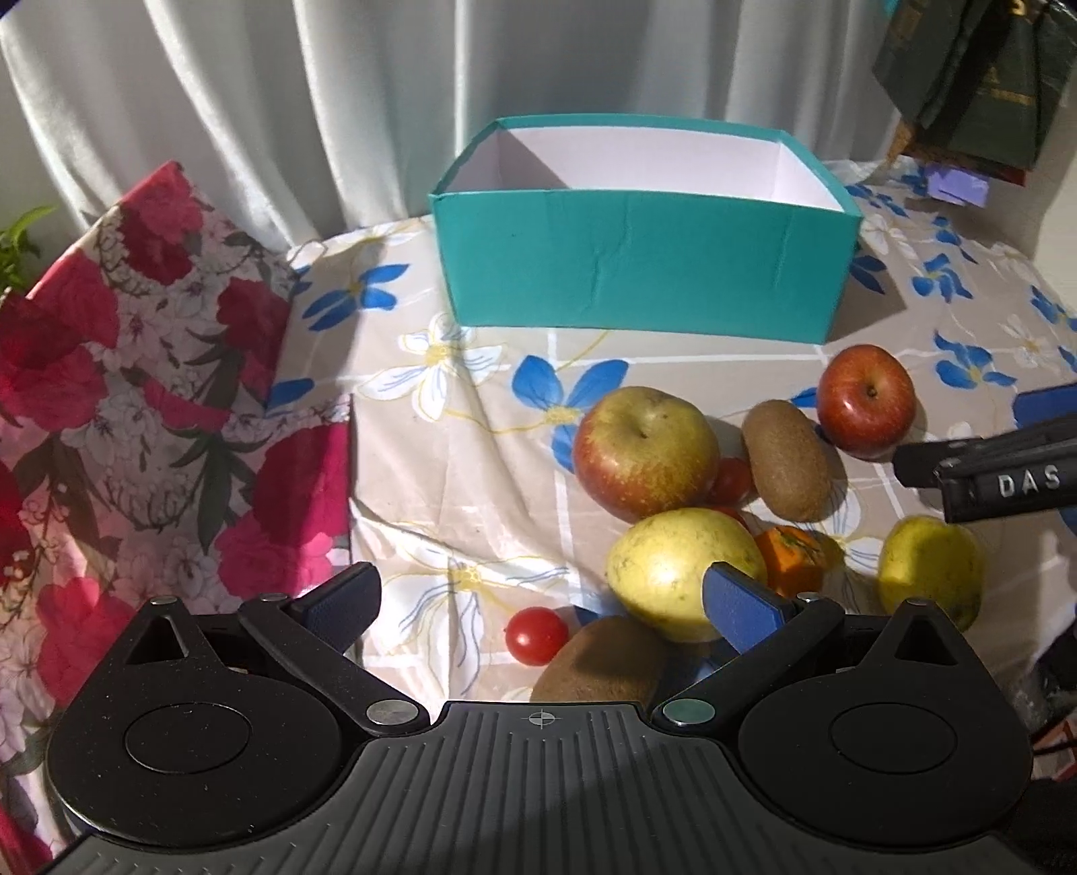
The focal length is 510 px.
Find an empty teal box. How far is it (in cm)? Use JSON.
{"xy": [642, 266], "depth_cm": 30.8}
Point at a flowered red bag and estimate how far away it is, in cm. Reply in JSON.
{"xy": [135, 403], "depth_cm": 24.1}
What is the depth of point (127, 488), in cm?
21.4
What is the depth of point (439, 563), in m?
0.249
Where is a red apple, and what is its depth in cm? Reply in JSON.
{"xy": [866, 402], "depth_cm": 23.6}
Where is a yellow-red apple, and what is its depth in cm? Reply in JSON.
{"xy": [645, 453], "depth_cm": 21.4}
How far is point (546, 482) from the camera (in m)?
0.276
